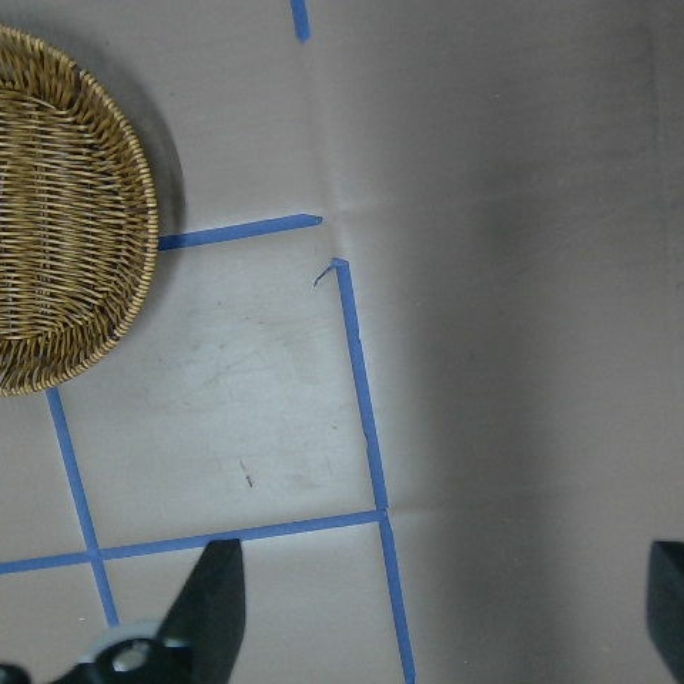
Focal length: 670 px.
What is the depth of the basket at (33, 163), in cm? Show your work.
Actual size ~ 23.3 cm
Edge pixels: (37, 39), (37, 389)
Apparent size = 389 - 39 = 350 px
Distance from the camera = focal length * actual size / apparent size = 670 * 23.3 / 350 = 44.6 cm
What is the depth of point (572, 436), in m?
0.517
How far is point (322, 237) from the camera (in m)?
0.483
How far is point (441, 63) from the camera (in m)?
0.455
